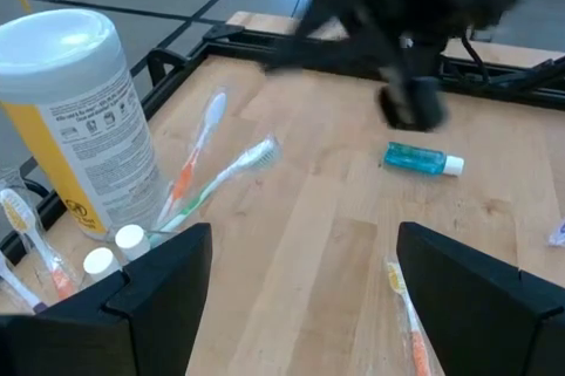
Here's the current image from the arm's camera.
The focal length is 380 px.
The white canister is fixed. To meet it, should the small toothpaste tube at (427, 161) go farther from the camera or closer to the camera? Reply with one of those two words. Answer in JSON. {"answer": "closer"}
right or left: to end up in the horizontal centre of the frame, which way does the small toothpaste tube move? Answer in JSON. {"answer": "left"}
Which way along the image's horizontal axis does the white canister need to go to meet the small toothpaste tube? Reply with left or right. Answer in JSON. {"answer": "right"}
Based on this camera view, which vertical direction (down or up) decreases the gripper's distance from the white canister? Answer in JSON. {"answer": "up"}
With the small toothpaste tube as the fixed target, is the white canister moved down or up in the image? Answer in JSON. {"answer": "down"}
